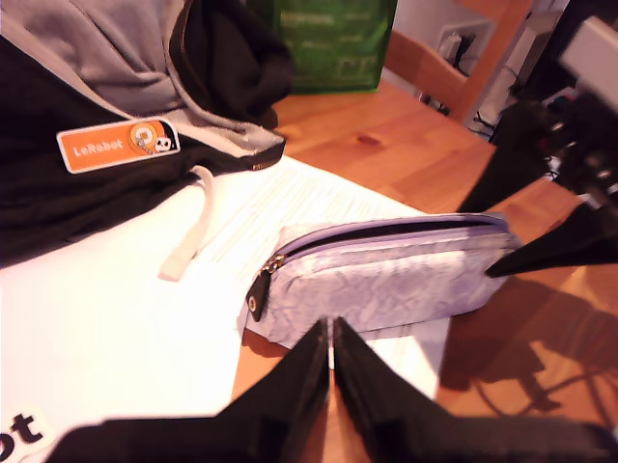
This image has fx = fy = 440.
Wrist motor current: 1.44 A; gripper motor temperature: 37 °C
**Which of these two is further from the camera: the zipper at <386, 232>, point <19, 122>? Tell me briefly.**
Of the two, the zipper at <386, 232> and point <19, 122>, the farther is point <19, 122>.

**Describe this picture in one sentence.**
A black robot gripper holds one end of a pale zippered pouch on a wooden table, with white sheets and a dark and grey piece of fabric nearby.

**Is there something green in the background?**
Yes, there is a green object at the back of the table.

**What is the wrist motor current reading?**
1.44 A

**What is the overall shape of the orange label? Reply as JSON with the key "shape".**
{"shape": "rounded rectangle"}

